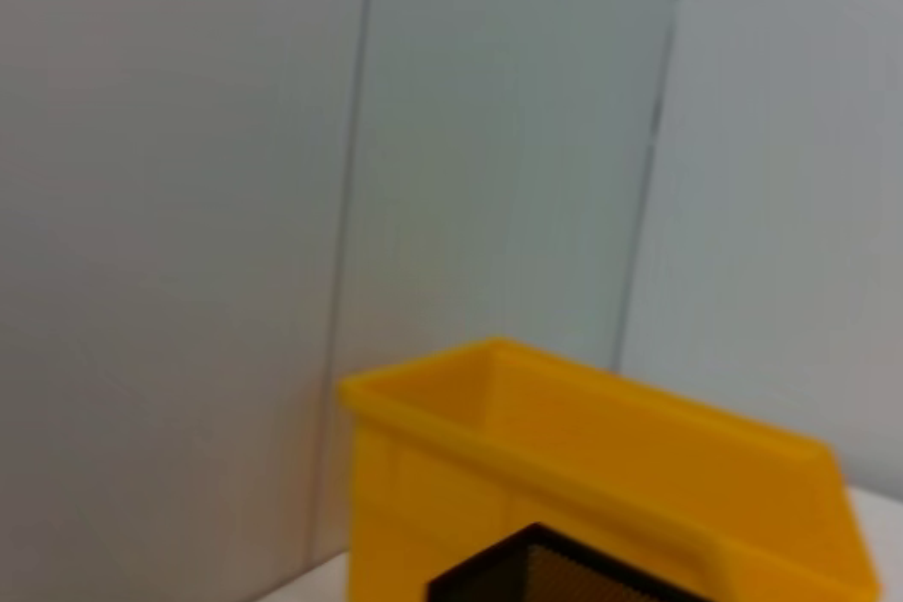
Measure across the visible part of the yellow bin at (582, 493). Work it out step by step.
True span: about 22.3 cm
Opposite edges: (354, 489), (843, 489)
Apparent span = 843 - 354 = 489 px
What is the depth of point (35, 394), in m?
0.382
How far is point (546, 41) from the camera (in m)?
0.648
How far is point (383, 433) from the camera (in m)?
0.477
